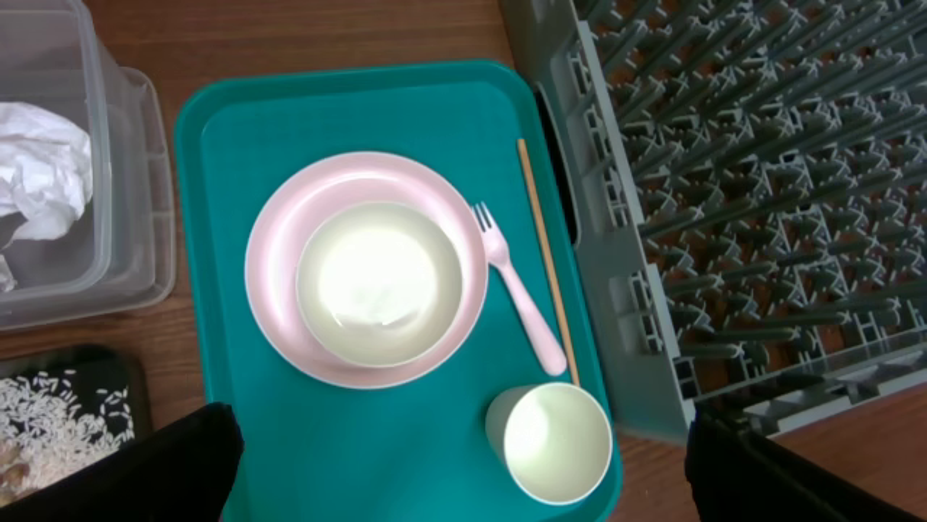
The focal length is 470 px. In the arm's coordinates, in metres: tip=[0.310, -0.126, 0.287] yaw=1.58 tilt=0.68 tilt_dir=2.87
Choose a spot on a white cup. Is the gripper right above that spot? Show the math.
White cup: pixel (548, 428)
Where the gripper would land: (383, 373)
Error right in the picture ≈ 0.128 m
Error up in the picture ≈ -0.042 m
Picture right, in the arm's axes = (cos(yaw), sin(yaw)) = (cos(1.58), sin(1.58)) = (-0.009, 1.000)
Picture up, in the arm's axes = (-sin(yaw), cos(yaw)) = (-1.000, -0.009)
Move = error right × picture right + error up × picture up = 0.128 × (-0.009, 1.000) + (-0.042) × (-1.000, -0.009) = (0.041, 0.128) m
New position = tip + move = (0.310, -0.126) + (0.041, 0.128) = (0.351, 0.002) m
Length of the move = √(0.041² + 0.128²) = 0.134 m
Lined up (within 0.02 m)? 0.134 ≥ 0.02, so no
